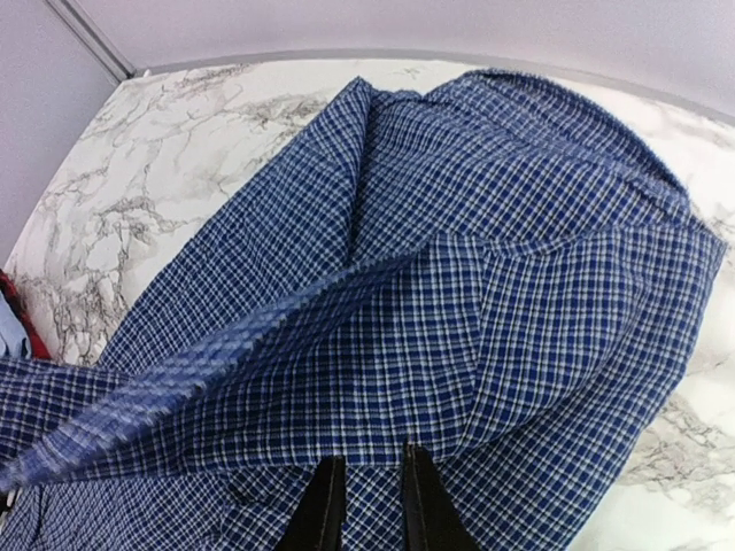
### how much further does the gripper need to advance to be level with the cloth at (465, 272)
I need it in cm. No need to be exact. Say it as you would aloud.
ten centimetres

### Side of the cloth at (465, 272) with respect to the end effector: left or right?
right

